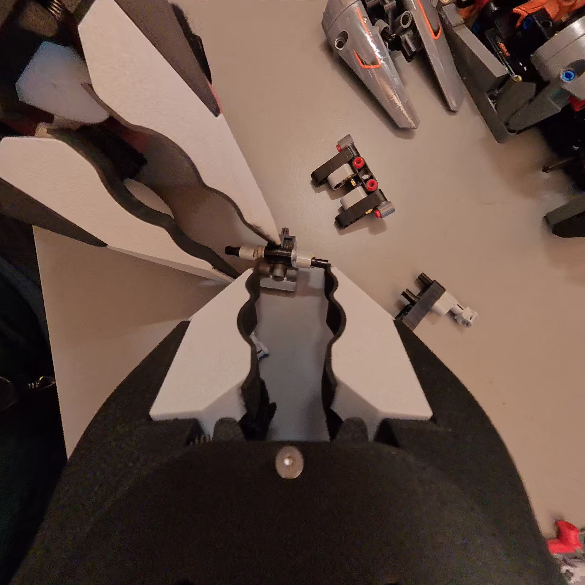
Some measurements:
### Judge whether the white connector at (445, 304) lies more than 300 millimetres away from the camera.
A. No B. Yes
A

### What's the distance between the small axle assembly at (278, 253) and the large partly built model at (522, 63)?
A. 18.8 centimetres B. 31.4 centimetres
A

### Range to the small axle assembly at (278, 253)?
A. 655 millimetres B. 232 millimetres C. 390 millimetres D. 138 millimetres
D

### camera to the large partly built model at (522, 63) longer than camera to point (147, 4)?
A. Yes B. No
A

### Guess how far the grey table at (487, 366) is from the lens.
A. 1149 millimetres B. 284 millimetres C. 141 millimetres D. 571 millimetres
C

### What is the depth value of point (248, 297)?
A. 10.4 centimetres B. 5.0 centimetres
A

